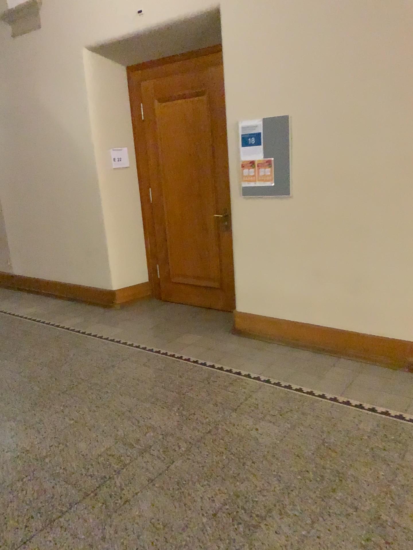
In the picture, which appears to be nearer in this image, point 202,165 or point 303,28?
point 303,28

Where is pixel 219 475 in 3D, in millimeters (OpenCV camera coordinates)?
(70, 1043, 2311)

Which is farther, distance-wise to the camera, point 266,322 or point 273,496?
point 266,322

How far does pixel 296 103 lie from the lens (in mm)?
3305

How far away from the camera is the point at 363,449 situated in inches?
95.6

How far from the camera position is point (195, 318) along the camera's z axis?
462 cm

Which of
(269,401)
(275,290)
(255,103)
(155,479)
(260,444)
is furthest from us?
(275,290)

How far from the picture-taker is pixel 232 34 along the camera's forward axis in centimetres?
349

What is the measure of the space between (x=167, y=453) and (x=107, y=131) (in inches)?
136

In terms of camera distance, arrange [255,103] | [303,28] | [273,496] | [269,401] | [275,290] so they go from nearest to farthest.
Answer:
[273,496], [269,401], [303,28], [255,103], [275,290]

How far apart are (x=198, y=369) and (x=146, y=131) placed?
2667 millimetres

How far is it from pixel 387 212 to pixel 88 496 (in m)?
2.51

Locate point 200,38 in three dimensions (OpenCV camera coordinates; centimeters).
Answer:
(-5, -207, 410)

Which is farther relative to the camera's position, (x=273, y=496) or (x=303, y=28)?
(x=303, y=28)

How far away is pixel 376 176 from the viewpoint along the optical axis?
3092 millimetres

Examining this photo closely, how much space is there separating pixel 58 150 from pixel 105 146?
1.94 feet

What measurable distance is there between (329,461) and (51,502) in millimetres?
1391

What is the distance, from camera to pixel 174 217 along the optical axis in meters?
4.91

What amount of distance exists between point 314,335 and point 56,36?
387cm

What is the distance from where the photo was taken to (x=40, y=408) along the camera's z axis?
307 centimetres

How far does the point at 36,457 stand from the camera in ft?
8.35

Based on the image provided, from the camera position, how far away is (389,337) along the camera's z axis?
331 centimetres

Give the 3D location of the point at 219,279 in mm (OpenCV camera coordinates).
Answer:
(142, 107, 4711)
